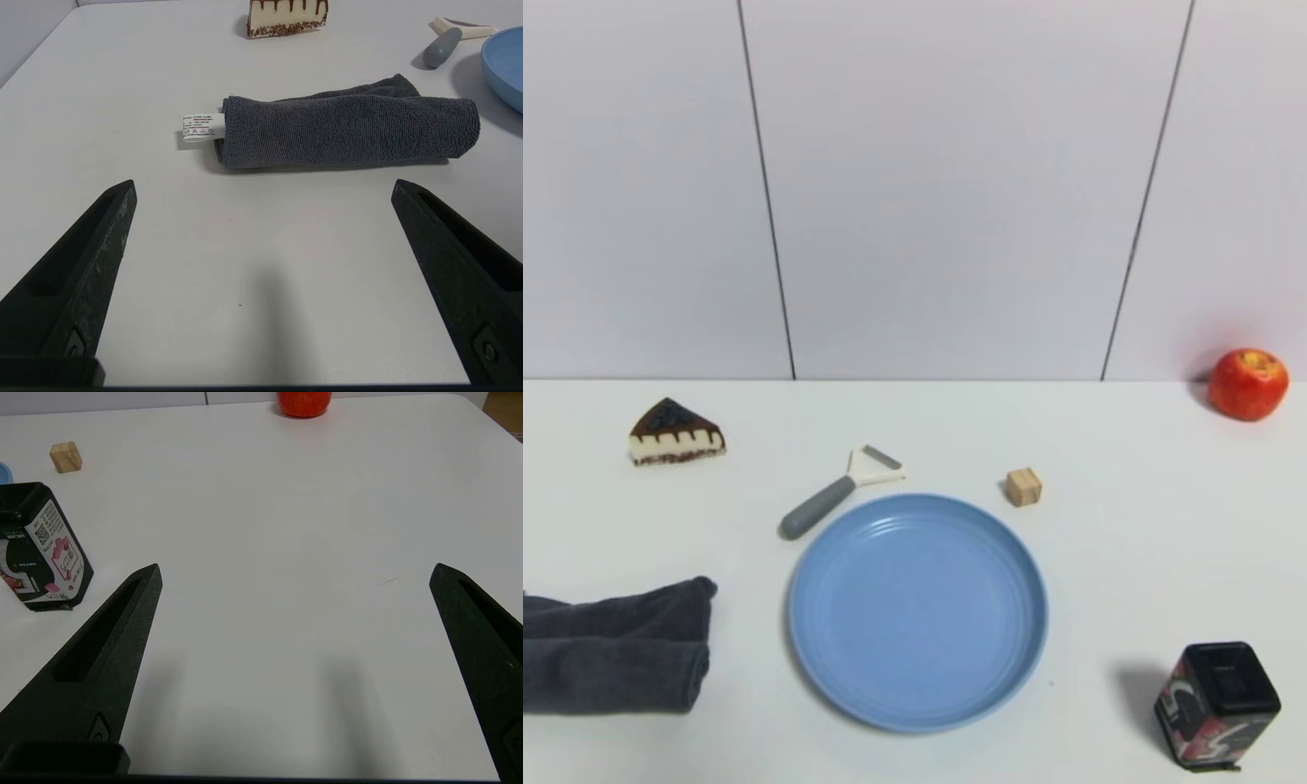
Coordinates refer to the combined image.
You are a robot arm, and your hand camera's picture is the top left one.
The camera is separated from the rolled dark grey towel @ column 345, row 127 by 23.5cm.
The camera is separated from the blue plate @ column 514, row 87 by 28.6cm.
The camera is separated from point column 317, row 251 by 20.7cm.
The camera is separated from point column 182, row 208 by 23.0cm.
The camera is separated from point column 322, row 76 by 35.4cm.
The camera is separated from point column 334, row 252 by 20.7cm.
